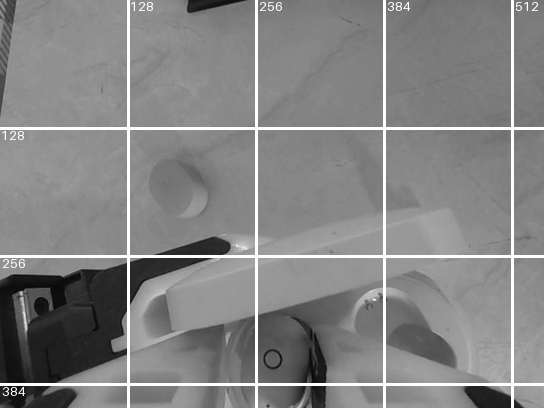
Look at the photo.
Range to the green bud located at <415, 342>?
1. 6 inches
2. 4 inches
2
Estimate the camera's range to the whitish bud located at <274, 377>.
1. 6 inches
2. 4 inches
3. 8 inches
2
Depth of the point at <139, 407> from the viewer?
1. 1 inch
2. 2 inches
2
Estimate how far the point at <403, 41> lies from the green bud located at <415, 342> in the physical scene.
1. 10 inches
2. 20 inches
1
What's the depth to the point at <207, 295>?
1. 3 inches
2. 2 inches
1
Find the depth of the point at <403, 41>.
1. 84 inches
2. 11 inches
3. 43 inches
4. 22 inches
2
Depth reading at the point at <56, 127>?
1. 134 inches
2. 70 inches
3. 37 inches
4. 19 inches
4
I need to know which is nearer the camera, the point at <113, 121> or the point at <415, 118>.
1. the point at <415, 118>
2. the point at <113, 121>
1
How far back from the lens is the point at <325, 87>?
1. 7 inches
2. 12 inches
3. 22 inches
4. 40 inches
2
